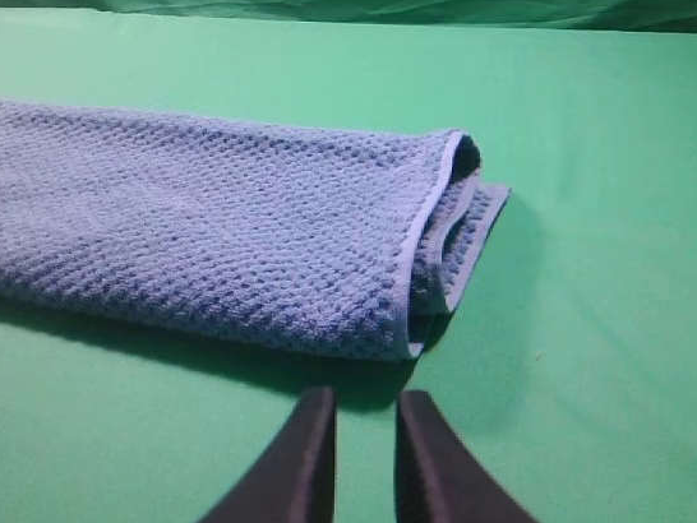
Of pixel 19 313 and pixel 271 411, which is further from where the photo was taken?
pixel 19 313

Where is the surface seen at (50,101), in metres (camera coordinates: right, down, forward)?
(-0.271, -0.146, 0.582)

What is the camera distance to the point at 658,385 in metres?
0.276

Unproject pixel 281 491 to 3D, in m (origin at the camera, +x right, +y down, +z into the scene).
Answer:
(-0.009, 0.030, 0.082)

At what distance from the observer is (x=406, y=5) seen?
2.316 feet

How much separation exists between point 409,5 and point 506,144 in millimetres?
327

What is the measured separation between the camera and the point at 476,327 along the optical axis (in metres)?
0.313

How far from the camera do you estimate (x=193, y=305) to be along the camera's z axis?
0.304 m

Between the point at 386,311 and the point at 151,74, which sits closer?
the point at 386,311

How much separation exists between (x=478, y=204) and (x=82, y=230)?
0.743 ft

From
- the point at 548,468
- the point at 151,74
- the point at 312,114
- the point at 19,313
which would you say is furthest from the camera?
the point at 151,74

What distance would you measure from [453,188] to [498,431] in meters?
0.168

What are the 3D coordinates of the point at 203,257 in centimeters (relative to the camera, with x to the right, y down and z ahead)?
(-7.3, -0.2, 32.1)

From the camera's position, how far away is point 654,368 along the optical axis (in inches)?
11.18

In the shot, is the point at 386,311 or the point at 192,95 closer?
the point at 386,311

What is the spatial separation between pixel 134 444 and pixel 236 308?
7.2 cm

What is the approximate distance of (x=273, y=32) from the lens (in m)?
0.692

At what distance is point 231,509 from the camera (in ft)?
0.255

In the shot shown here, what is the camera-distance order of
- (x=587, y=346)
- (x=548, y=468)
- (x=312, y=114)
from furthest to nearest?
(x=312, y=114), (x=587, y=346), (x=548, y=468)

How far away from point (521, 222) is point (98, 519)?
0.881 ft

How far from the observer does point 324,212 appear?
356 mm

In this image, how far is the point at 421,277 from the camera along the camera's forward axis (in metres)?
0.295

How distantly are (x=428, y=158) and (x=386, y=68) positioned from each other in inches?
9.70
